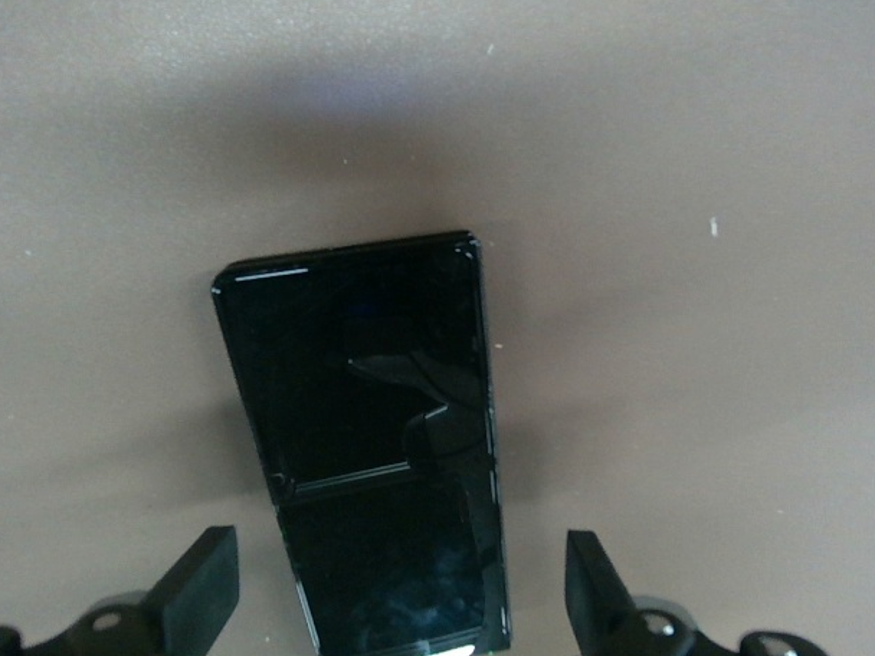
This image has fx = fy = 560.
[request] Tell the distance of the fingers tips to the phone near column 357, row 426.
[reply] Around 3.7 cm to the phone near column 357, row 426.
